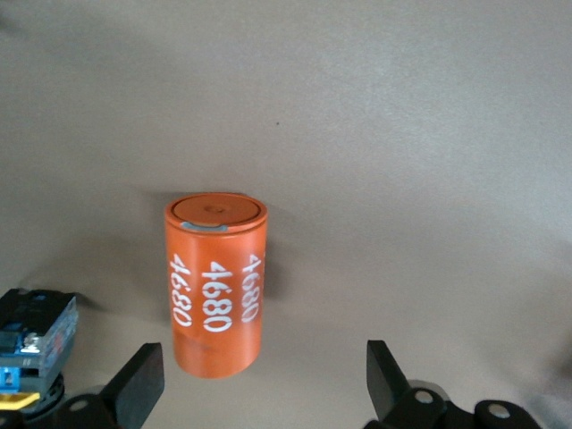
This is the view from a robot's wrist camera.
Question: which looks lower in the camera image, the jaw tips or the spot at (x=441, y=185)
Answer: the jaw tips

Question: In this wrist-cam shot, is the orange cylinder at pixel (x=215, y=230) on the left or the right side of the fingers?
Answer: left

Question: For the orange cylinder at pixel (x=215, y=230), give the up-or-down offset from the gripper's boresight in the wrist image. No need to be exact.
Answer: up: 0.06m

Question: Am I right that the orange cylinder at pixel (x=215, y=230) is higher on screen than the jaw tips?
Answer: yes

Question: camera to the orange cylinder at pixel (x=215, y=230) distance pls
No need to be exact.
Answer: 0.14m

